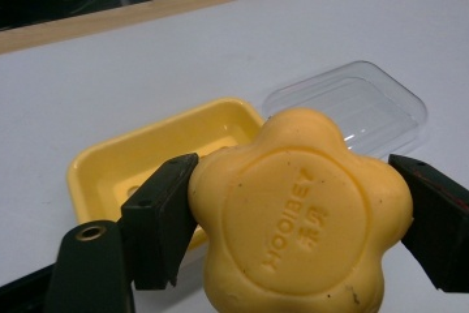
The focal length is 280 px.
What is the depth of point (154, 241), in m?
0.066
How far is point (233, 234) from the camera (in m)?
0.067
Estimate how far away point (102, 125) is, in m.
0.239
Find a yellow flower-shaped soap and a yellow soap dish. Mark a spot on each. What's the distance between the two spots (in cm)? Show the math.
Yellow flower-shaped soap: pixel (300, 218), depth ~ 6.6 cm
Yellow soap dish: pixel (150, 150), depth ~ 20.0 cm
Offset in the image plane ~ 9.1 cm
Depth offset = 20.0 - 6.6 = 13.4 cm
Straight-line distance = sqrt(offset in the image plane**2 + depth offset**2) = sqrt(9.1**2 + 13.4**2) = 16.2 cm
